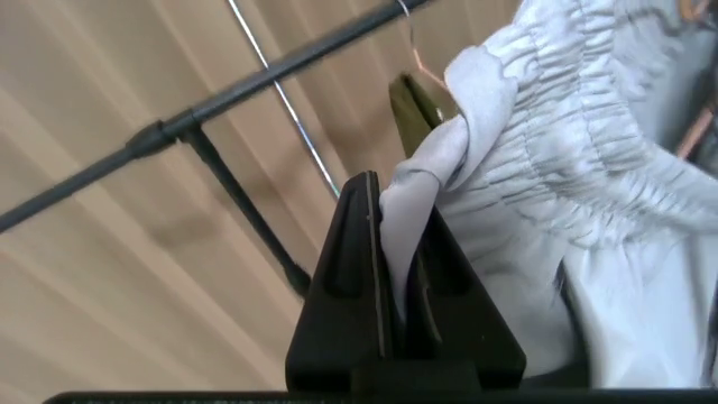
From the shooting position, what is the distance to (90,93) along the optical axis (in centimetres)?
53.7

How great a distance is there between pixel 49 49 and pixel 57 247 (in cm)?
35.8

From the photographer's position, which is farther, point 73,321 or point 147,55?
point 73,321

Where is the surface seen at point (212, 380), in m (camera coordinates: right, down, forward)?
(-0.375, 0.483, 0.954)

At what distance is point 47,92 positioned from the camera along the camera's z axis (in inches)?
20.78

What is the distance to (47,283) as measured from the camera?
0.693 m

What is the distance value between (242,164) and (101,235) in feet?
0.966

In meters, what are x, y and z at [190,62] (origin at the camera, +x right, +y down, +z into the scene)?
(-0.249, -0.208, 0.552)

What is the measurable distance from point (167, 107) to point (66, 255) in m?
0.360

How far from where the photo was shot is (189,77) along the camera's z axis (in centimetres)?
56.4

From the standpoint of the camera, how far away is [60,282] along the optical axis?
2.290 ft

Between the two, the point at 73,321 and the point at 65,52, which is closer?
the point at 65,52

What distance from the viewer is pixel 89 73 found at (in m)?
0.525

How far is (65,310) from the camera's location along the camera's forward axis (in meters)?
0.732

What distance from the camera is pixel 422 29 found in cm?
60.7

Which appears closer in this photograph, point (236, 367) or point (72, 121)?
point (72, 121)

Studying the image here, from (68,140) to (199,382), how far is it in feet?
2.244

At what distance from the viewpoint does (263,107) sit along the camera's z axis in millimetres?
604

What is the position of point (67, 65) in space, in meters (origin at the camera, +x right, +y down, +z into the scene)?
(-0.407, -0.189, 0.514)

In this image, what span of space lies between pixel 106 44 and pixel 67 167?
0.211 m

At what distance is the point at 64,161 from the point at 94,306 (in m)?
0.337
